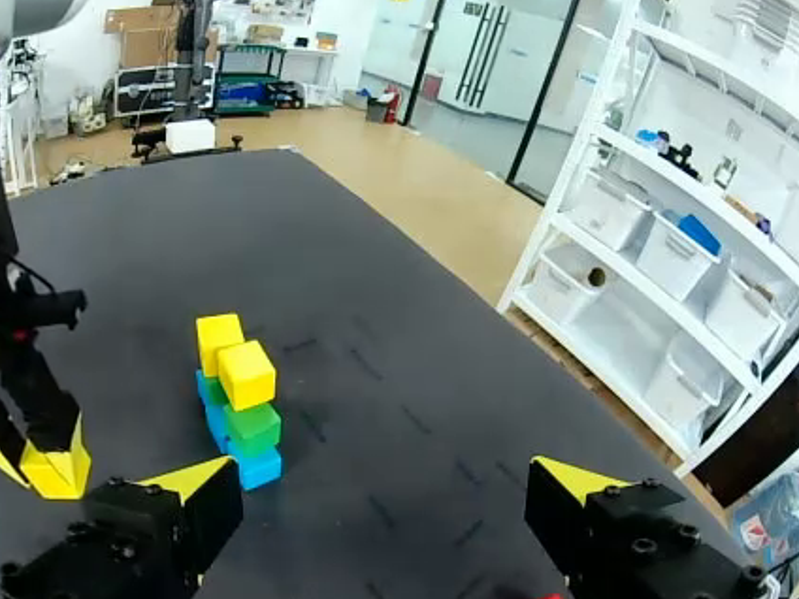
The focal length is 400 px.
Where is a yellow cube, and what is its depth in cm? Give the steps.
Location: (245, 370)
Edges: (238, 346), (256, 404)
Apparent size = √((256 − 238)² + (404 − 346)²) = 61 px
Real size ≈ 3.9 cm
Distance from the camera = focal length × real size ÷ apparent size = 400 × 3.9 ÷ 61 = 25.6 cm
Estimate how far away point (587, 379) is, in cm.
156.7
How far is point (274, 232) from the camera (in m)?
0.525
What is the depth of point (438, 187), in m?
2.841
